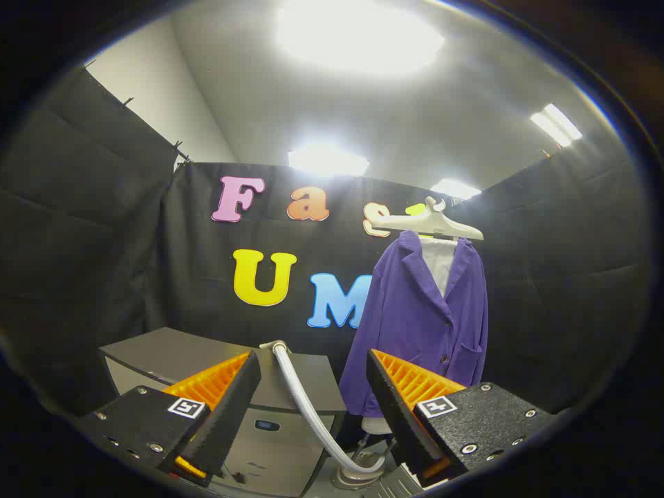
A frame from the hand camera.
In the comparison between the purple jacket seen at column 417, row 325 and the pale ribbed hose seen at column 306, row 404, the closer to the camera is the pale ribbed hose.
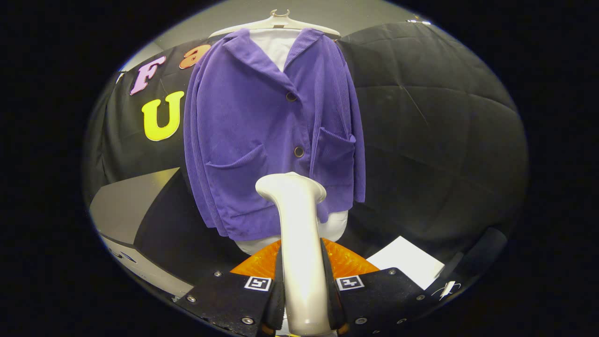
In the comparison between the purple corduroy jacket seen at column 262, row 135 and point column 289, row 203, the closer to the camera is point column 289, row 203.
